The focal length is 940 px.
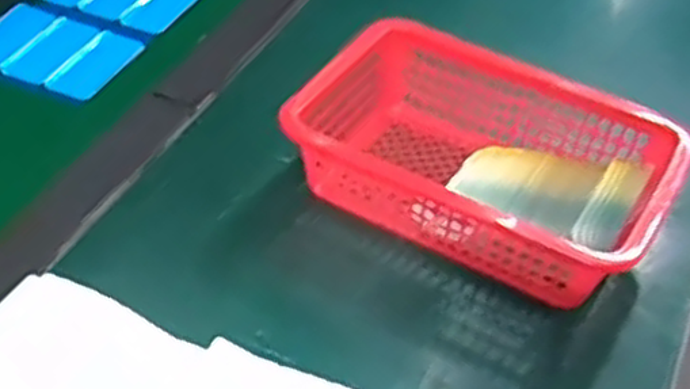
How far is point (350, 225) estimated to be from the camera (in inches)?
23.44

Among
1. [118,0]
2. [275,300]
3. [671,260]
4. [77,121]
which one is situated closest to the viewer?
[275,300]

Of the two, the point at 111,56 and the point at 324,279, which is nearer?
the point at 324,279

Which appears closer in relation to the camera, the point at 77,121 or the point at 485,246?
the point at 485,246

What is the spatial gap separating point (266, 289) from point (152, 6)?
1.077 feet

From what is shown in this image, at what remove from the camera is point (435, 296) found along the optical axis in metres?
0.561

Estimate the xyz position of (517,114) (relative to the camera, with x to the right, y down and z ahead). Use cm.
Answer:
(11.7, -5.4, 65.3)

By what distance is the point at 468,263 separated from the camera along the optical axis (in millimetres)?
576

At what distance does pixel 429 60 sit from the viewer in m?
0.667

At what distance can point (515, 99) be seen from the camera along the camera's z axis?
2.128 feet

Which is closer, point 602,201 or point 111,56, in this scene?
point 602,201

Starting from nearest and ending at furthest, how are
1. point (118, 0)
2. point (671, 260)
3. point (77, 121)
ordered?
point (671, 260)
point (77, 121)
point (118, 0)

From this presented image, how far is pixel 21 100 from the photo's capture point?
660 mm

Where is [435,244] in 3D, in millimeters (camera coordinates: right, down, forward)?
(56, 31, 581)

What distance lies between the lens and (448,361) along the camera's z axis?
520 millimetres

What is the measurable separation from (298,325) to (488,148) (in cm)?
19.4

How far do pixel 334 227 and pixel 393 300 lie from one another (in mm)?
67

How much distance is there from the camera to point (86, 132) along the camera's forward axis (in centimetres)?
66.3

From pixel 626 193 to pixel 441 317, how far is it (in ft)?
0.463

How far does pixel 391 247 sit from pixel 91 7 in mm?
353

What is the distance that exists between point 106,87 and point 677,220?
41.3 cm

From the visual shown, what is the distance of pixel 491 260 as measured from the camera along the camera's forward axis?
1.844ft

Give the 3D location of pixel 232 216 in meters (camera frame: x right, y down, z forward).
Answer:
(-0.071, 0.014, 0.588)
